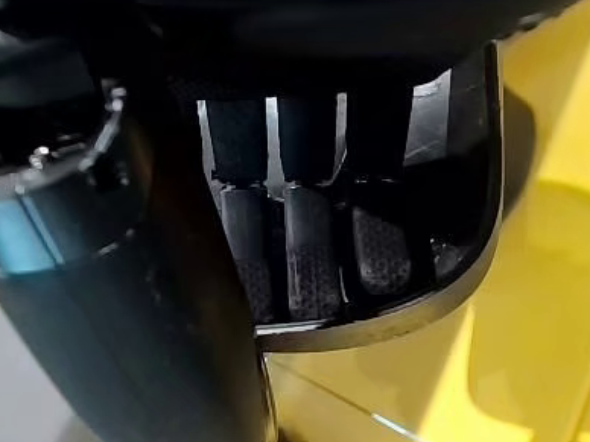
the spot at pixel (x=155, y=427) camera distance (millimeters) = 65
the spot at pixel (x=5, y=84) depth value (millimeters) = 53
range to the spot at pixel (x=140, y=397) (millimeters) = 62
